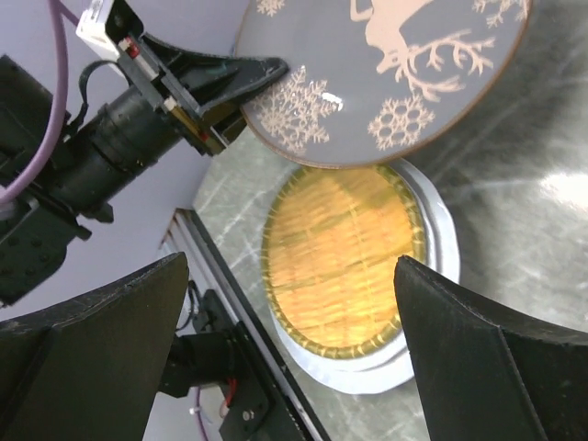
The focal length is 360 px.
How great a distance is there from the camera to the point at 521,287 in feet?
0.824

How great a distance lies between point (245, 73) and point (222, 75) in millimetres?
18

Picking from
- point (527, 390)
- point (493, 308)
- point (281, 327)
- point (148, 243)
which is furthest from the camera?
point (148, 243)

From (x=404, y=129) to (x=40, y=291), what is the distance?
2.173ft

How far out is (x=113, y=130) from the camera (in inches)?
10.95

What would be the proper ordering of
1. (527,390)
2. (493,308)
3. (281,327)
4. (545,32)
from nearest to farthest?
(527,390) → (493,308) → (545,32) → (281,327)

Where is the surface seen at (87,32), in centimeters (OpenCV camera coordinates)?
(-17.6, -15.4, 29.5)

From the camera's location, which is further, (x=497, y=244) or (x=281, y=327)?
(x=281, y=327)

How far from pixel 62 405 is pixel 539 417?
0.300 ft

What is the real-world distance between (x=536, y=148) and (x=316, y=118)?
160 millimetres

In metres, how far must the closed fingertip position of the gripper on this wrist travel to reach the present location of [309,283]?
0.196

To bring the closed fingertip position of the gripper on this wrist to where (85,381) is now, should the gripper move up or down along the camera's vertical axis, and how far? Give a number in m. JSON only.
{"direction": "down", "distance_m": 0.019}

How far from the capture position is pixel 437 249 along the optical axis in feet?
0.829

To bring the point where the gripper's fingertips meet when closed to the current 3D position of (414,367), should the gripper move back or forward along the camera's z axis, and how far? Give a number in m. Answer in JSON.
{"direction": "back", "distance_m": 0.027}

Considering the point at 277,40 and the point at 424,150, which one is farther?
the point at 424,150

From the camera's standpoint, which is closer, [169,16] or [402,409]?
[402,409]

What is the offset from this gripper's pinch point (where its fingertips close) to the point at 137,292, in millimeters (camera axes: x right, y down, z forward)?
(-43, 3, -43)

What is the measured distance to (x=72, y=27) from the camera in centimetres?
43.6

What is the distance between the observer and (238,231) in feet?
1.692

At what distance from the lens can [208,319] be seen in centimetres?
51.2

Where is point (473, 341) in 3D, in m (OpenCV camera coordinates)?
(0.038, 0.027, 0.079)

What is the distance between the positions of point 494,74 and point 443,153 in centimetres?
11.2

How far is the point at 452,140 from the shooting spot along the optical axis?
0.304 m

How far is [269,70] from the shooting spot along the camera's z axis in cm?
28.8

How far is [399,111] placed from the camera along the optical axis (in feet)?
0.782

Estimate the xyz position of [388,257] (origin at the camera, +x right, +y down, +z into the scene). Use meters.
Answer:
(0.068, 0.030, 0.282)

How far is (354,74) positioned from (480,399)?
0.236 metres
